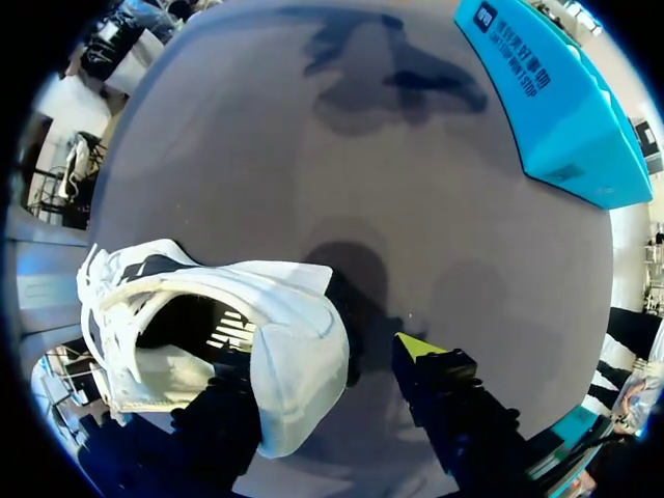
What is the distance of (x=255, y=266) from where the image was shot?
0.152 m

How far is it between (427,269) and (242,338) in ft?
0.478

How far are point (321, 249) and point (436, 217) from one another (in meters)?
0.097

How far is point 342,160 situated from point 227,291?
0.135 metres

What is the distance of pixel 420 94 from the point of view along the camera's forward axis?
0.172m

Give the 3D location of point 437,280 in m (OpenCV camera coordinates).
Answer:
(0.073, 0.021, 0.165)

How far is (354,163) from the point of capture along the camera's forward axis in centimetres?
16.8

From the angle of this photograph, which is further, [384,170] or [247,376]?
[384,170]

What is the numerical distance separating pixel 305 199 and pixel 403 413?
8.30 inches

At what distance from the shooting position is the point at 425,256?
0.166m

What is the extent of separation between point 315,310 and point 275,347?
0.030m

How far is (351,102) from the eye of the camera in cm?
17.0

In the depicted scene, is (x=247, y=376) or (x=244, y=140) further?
(x=244, y=140)

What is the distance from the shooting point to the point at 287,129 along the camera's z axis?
16.9 cm

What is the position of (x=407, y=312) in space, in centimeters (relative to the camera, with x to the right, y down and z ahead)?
(4.8, 4.6, 16.4)

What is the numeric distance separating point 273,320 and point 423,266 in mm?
129

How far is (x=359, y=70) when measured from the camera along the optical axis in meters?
0.172

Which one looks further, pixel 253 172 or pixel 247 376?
pixel 253 172

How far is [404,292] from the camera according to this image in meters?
0.165

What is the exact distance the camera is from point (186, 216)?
165 mm

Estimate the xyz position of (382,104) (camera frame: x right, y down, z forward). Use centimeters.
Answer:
(3.4, -14.4, 17.0)
